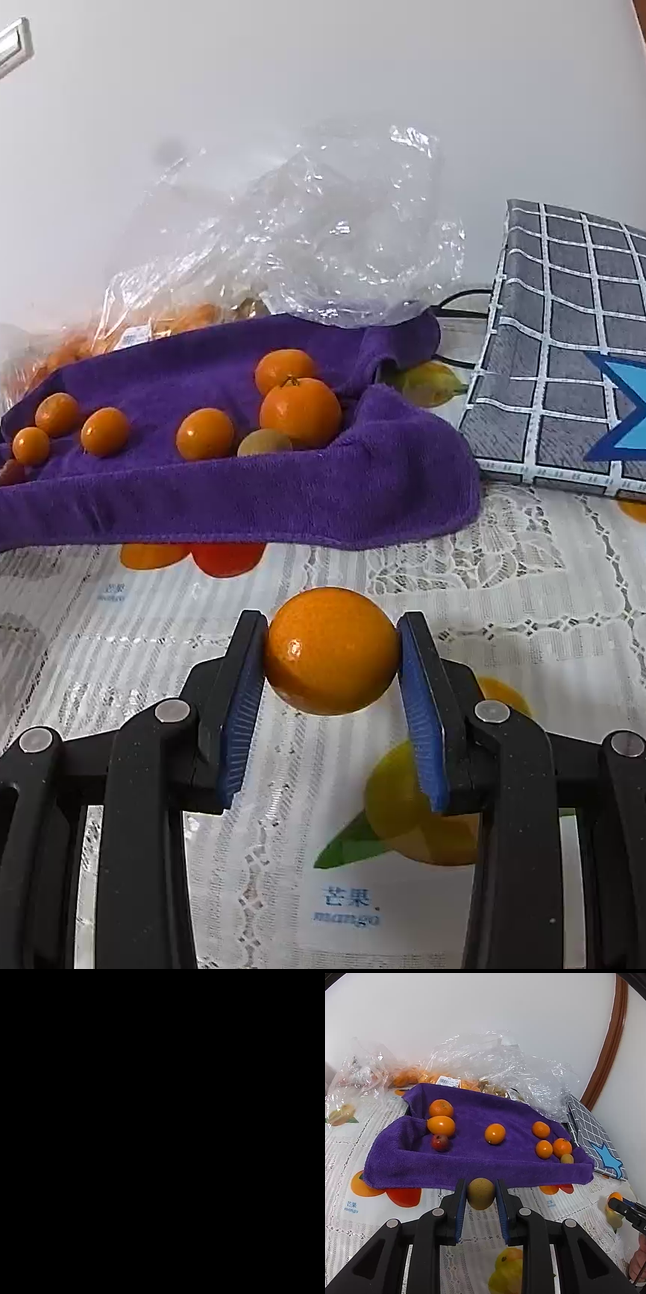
Which one is deeper in the image, the yellow-green fruit at column 480, row 1193 or point column 403, row 1260?
yellow-green fruit at column 480, row 1193
ok so the purple towel at column 458, row 1165 and point column 390, row 1043, which one is further away from the camera in this shot
point column 390, row 1043
Which one is more distant from the lens: point column 417, row 1053 or point column 413, row 1208?
point column 417, row 1053
Can you tell me whether point column 506, row 1117 or point column 441, row 1232 is closer to the camera?
point column 441, row 1232
Does point column 469, row 1110 fall at a range of less than 700 millimeters from the camera? Write 1 for yes and 0 for no.
1
